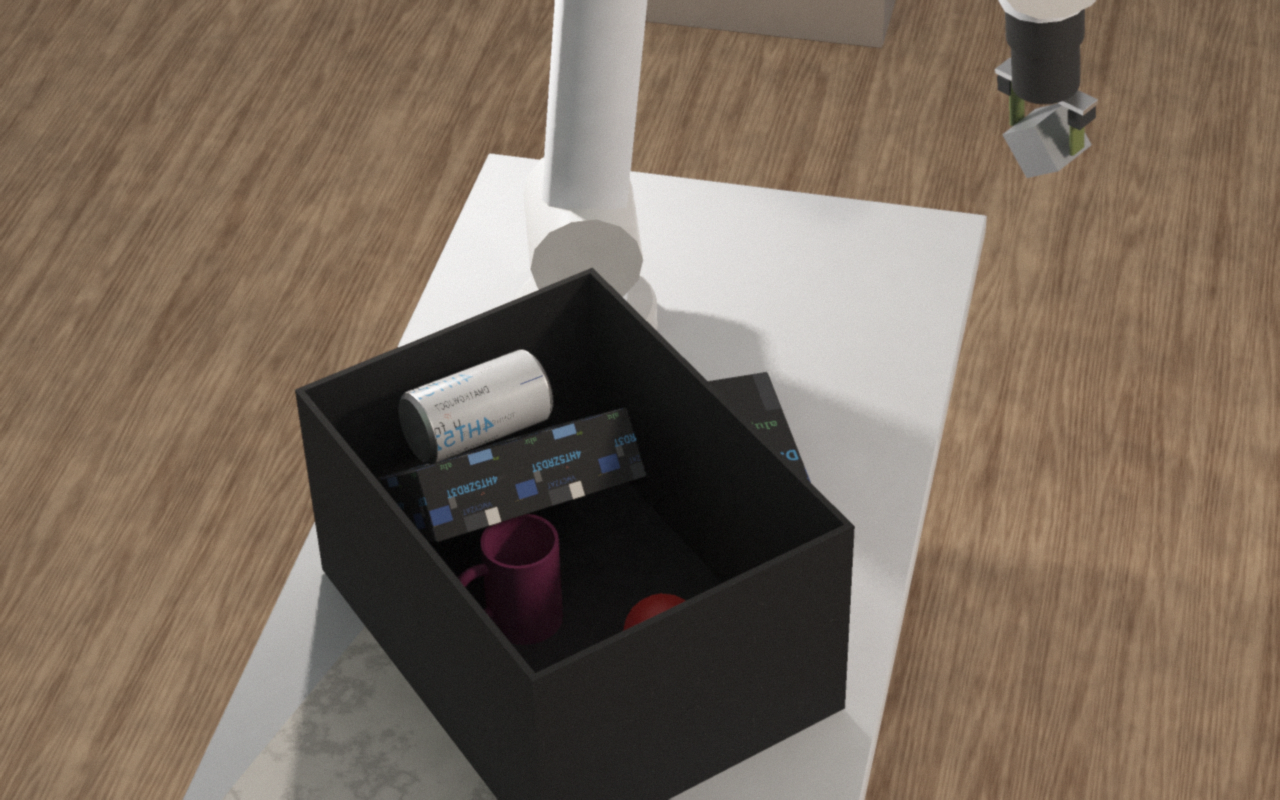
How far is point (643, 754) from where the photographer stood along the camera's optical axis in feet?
6.51

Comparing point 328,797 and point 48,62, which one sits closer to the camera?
point 328,797

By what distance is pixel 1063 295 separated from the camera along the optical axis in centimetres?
357.7

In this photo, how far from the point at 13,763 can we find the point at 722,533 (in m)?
1.18

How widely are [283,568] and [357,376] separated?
1.11 metres

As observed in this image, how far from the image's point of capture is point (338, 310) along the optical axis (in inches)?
141.17

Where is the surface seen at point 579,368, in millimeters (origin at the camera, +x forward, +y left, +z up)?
(2280, 56, 29)

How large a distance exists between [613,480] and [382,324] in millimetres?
1476

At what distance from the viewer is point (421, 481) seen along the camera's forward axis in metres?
2.06

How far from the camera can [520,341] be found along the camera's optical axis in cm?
221.6

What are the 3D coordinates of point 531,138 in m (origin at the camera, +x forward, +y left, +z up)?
(3.897, 0.172, 0.415)

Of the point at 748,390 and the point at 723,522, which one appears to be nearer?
the point at 723,522

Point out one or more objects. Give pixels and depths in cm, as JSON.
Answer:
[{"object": "mug", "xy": [521, 578], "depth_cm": 211.6}, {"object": "block", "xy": [1042, 141], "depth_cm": 236.6}]

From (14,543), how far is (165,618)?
0.26 meters

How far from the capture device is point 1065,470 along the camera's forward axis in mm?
3301

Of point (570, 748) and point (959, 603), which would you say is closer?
point (570, 748)

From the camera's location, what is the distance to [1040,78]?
2.31 m

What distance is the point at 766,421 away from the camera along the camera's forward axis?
236.3cm
